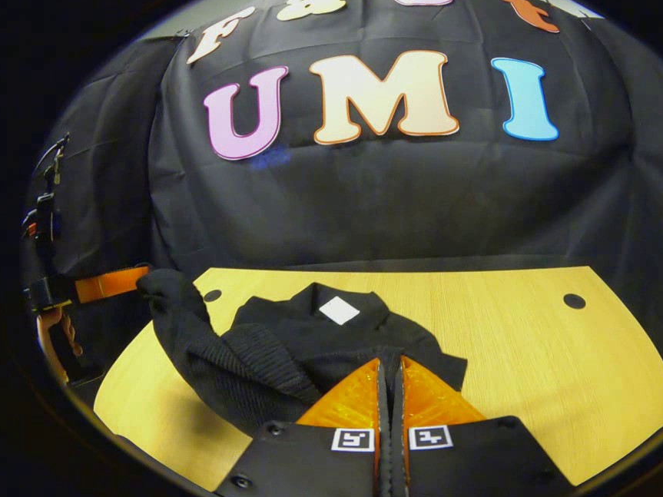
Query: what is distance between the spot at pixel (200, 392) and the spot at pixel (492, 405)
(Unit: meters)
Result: roughly 0.308 m
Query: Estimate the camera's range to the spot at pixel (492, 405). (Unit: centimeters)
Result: roughly 19.6 cm
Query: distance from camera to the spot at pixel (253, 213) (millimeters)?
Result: roughly 713 mm
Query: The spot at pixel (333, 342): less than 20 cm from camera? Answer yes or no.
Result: no
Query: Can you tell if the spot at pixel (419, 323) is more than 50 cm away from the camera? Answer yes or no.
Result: no
